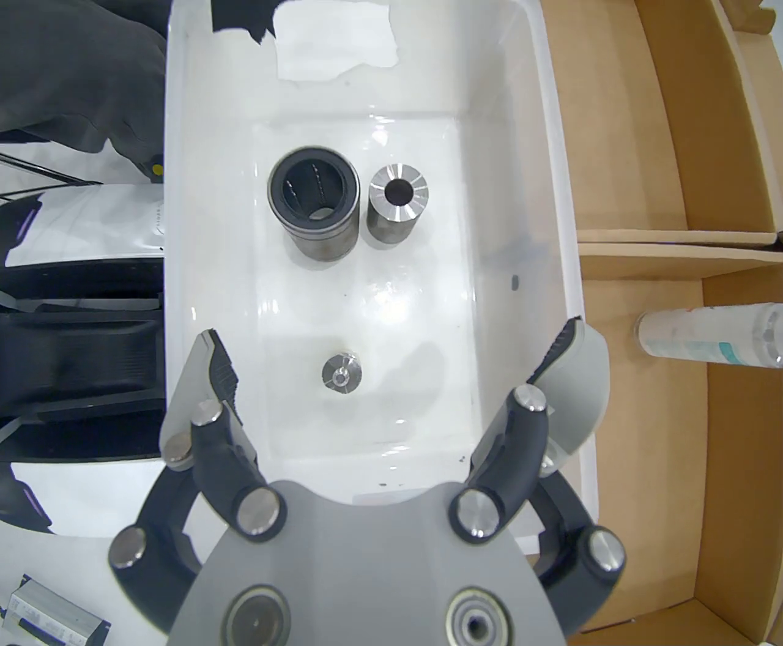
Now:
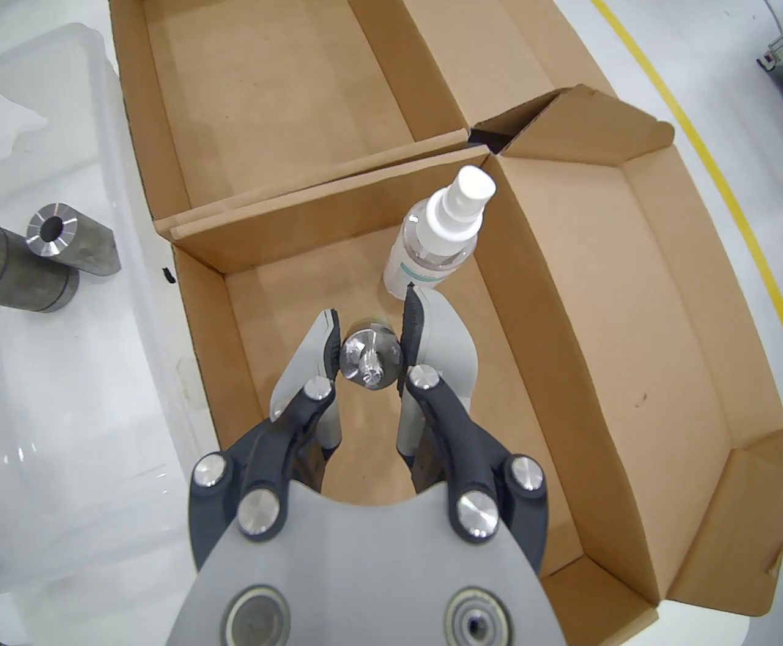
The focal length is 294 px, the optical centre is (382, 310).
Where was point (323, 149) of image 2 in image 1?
[609, 184]
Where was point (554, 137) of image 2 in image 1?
out of view
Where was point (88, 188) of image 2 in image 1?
[379, 143]
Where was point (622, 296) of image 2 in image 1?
out of view
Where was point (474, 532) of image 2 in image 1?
on the gripper
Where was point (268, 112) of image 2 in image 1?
[567, 127]
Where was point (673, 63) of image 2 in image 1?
out of view
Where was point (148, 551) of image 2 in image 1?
hidden
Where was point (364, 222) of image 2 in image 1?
[647, 274]
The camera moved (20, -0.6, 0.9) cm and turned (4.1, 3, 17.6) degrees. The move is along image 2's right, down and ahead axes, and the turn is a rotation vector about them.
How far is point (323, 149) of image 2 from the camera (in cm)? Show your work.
Same point in image 1: (609, 184)
Lens distortion: too large to triangulate
Depth ≈ 25.5 cm
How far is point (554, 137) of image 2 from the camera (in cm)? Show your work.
Same point in image 1: out of view, so can't triangulate
Depth ≈ 19.8 cm
